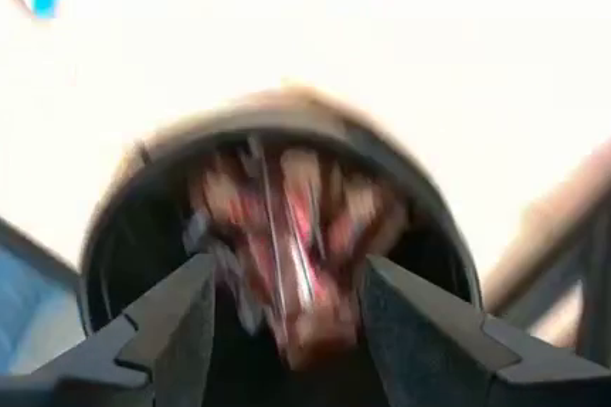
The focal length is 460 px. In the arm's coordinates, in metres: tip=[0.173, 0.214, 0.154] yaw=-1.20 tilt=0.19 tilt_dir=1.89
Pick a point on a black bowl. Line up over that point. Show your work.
Black bowl: at (124, 234)
Where the gripper would land: (320, 179)
Offset right in the image ≈ -0.072 m
Offset up in the image ≈ -0.018 m
Image right, in the arm's axes = (cos(yaw), sin(yaw)) = (cos(-1.20), sin(-1.20)) = (0.362, -0.932)
Image up, in the arm's axes = (-sin(yaw), cos(yaw)) = (0.932, 0.362)
Move = offset right * image right + offset up * image up = -0.072 * (0.362, -0.932) + (-0.018) * (0.932, 0.362) = (-0.043, 0.061) m
New position = tip + move = (0.173, 0.214) + (-0.043, 0.061) = (0.130, 0.275) m
Length of the move = sqrt((-0.043)^2 + 0.061^2) = 0.075 m
Lined up to begin with (within 0.02 m)? 0.075 >= 0.02, so no
